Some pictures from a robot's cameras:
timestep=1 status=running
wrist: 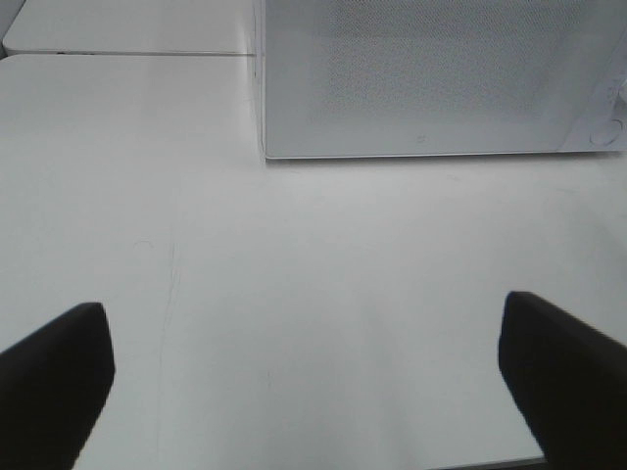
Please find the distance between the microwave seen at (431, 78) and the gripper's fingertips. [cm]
41.7
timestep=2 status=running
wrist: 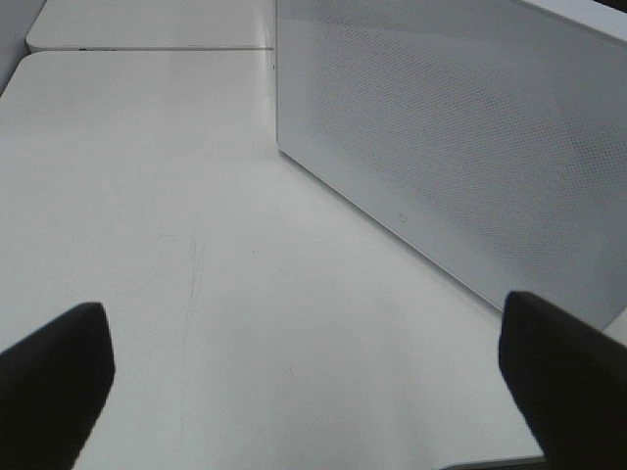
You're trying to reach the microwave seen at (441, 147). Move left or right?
right
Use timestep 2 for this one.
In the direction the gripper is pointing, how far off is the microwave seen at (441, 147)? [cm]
25.6
